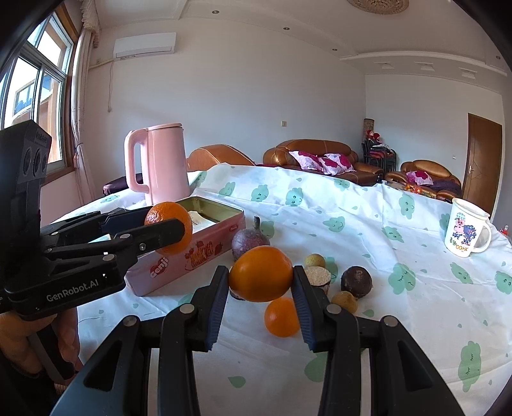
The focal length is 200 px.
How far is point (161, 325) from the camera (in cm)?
6.6
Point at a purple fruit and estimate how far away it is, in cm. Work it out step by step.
Location: (246, 239)
Edges: (231, 245), (261, 231)
Span in pixels = √((261 − 231)² + (245 − 231)²) = 33 px
Real span ≈ 4.2 cm
Depth = focal length × real span / span in pixels = 200 × 4.2 / 33 = 25.5 cm
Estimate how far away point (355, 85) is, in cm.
329.7
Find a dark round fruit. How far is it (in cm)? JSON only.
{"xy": [356, 279], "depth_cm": 19.4}
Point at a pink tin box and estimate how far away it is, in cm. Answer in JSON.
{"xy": [153, 270], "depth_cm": 20.1}
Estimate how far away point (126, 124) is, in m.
1.750
